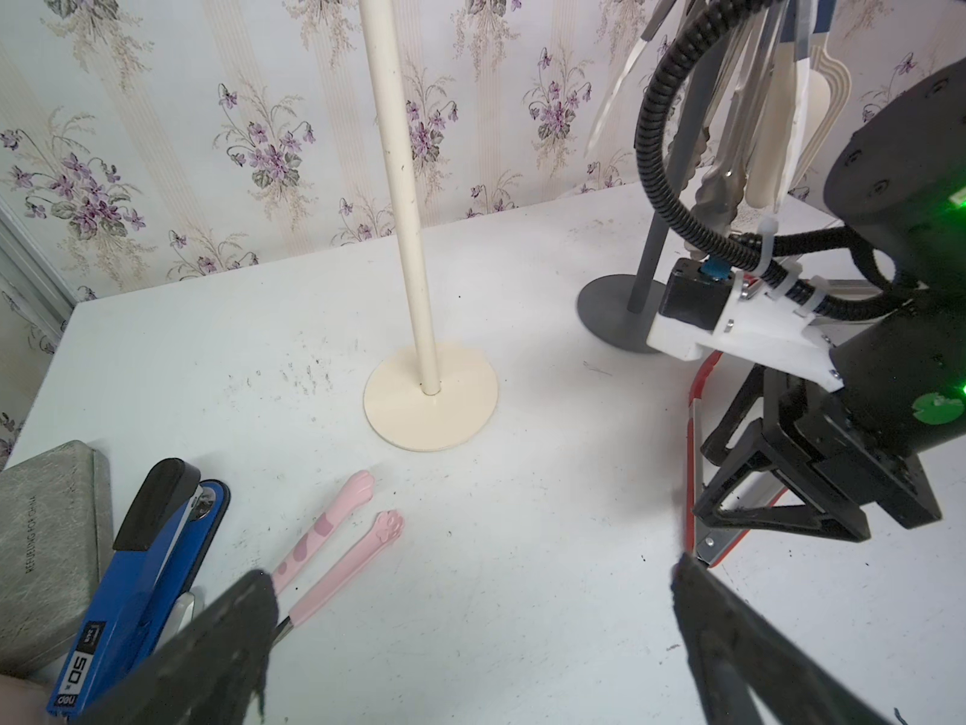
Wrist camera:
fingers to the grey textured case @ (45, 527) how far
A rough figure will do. 0.39m
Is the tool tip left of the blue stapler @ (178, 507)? nope
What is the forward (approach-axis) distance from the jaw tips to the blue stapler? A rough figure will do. 0.16m
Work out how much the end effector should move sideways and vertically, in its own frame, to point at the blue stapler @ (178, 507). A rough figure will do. left 0.22m, then down 0.14m
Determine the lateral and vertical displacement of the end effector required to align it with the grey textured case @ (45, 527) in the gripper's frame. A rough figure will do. left 0.32m, then down 0.16m
